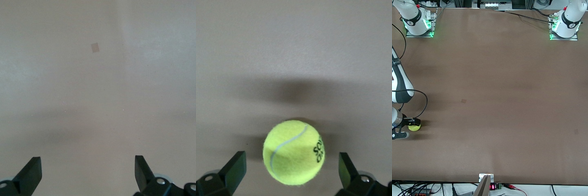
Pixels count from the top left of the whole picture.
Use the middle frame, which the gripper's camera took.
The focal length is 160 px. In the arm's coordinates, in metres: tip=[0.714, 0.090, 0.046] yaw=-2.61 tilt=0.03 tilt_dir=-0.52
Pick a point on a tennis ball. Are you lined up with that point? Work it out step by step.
Tennis ball: pixel (294, 152)
Spot straight below the gripper: (294, 156)
Error right in the image ≈ 0.002 m
Error up in the image ≈ 0.013 m
Image right, in the arm's axes = (cos(yaw), sin(yaw)) = (cos(-2.61), sin(-2.61)) = (-0.862, -0.507)
Image up, in the arm's axes = (-sin(yaw), cos(yaw)) = (0.507, -0.862)
Move = error right · image right + error up · image up = 0.002 · (-0.862, -0.507) + 0.013 · (0.507, -0.862) = (0.005, -0.012) m
Goal = tip + move = (0.714, 0.090) + (0.005, -0.012) = (0.719, 0.078) m
Distance to move = √(0.005² + (-0.012)²) = 0.013 m
Lined up (within 0.02 m)? 0.013 < 0.02, so yes
